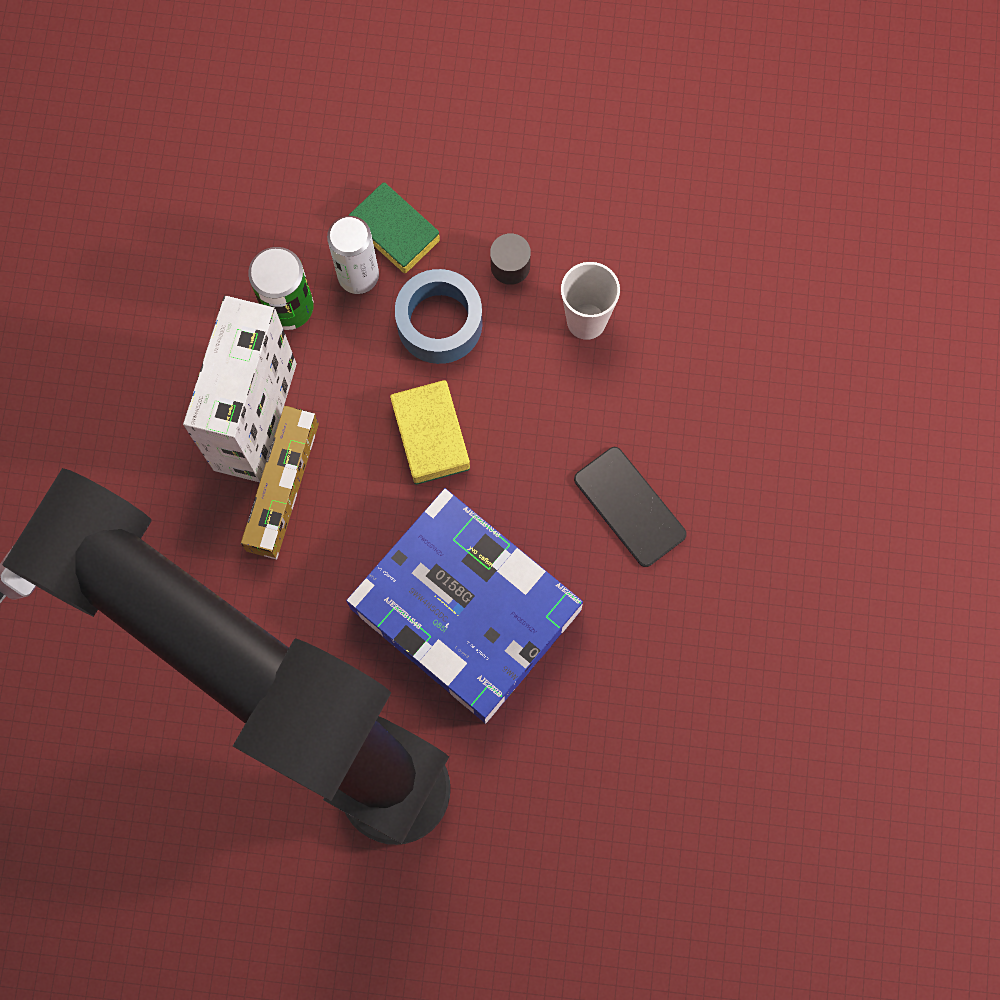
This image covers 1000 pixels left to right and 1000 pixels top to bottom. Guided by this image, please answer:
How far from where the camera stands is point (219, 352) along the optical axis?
192.3 centimetres

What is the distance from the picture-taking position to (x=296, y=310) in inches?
82.20

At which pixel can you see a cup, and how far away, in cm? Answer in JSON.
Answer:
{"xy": [589, 298], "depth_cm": 213.2}

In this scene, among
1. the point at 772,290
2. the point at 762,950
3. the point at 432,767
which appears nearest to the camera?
the point at 432,767

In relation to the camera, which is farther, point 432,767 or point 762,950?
point 762,950

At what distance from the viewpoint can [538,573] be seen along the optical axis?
2002mm

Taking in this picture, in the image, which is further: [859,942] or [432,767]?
[859,942]

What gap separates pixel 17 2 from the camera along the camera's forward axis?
2.259 m

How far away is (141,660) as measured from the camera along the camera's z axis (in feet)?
6.705

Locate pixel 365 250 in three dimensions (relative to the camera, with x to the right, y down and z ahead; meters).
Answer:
(-0.162, -0.301, 2.034)

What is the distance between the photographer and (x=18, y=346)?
7.026 ft

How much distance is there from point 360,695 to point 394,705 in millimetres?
596

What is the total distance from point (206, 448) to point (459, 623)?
363 mm

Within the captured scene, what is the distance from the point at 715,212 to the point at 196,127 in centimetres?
68.8

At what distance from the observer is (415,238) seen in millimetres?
2143

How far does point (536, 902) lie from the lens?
77.64 inches

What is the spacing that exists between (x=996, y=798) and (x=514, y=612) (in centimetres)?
61.3

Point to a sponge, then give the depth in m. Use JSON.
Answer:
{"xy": [396, 227], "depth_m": 2.147}

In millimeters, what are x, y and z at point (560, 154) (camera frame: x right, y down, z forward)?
(79, -451, 2201)
